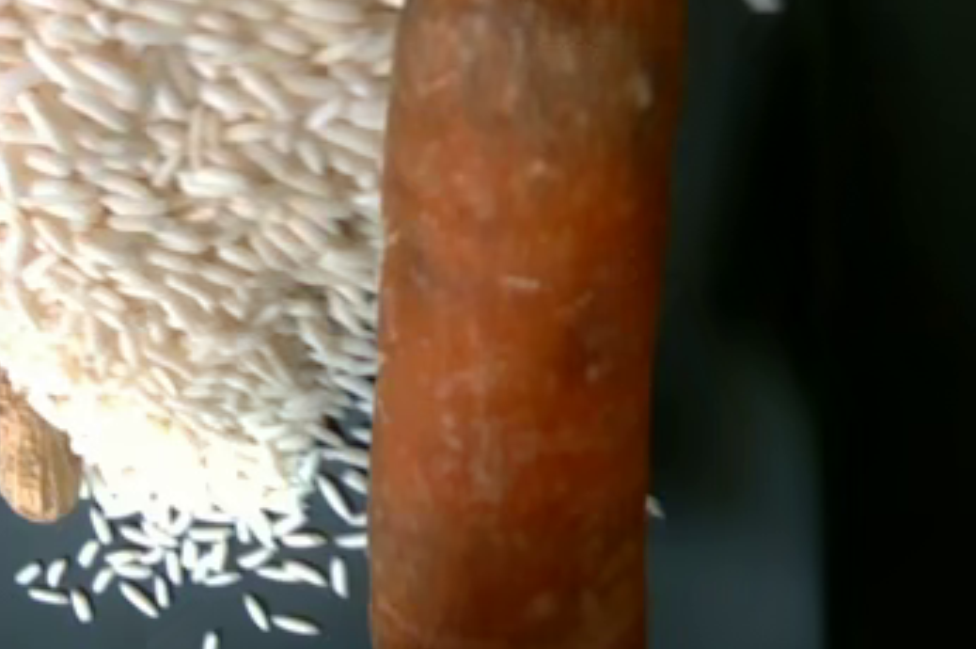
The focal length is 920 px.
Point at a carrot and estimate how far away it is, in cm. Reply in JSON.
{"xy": [543, 21], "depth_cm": 6.1}
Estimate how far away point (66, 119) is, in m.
0.10
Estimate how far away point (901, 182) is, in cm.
9.6
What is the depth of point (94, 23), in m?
0.09
